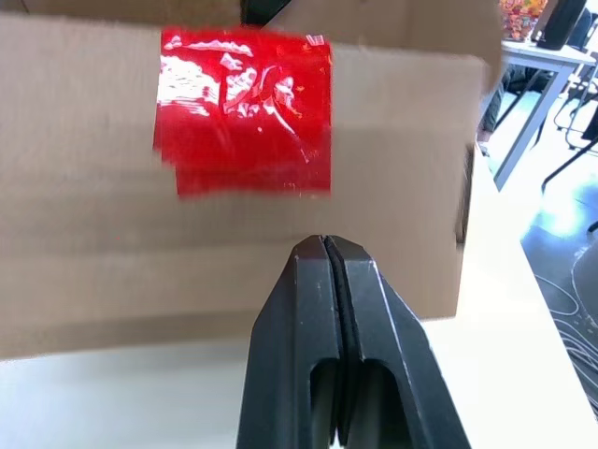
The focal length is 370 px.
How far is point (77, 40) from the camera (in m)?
0.091
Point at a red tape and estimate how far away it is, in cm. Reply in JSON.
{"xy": [244, 111], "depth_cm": 8.9}
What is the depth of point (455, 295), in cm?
13.1
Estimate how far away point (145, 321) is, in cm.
10.6
